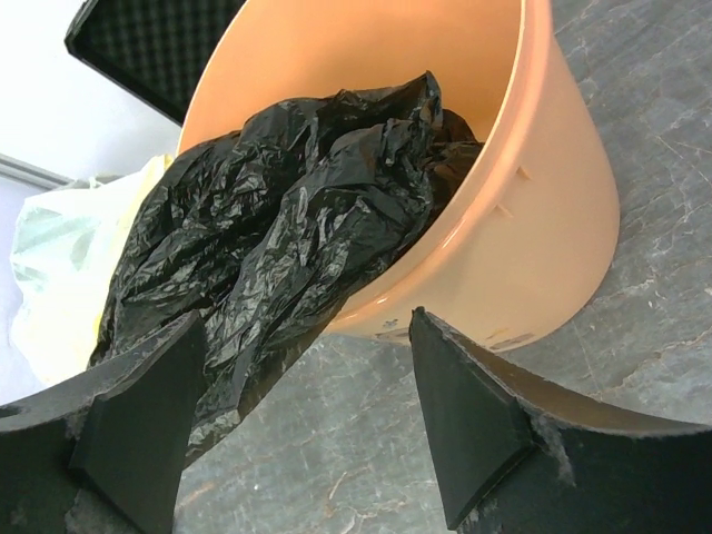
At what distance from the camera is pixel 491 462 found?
0.087 m

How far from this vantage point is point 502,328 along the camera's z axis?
0.310 m

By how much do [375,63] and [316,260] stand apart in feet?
0.755

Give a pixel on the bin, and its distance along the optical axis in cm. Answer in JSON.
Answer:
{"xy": [523, 223], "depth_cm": 22.0}

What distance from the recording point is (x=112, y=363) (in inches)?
3.85

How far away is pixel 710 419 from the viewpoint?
319 mm

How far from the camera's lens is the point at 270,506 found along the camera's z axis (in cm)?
51.2

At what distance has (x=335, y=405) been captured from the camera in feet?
1.622

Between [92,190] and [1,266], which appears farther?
[1,266]

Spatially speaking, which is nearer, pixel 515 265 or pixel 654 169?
pixel 515 265

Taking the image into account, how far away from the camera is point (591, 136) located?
0.274 metres

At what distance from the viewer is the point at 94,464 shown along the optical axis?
7.0cm

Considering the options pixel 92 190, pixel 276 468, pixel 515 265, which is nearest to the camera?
pixel 515 265

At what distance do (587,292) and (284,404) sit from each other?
13.29 inches

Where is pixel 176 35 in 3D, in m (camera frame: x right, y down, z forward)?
(-0.214, -0.276, 0.552)

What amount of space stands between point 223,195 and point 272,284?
0.095 metres

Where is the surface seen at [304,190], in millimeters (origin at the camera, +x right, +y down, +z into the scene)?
(-20, -30, 186)

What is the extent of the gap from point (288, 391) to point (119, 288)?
0.317 metres
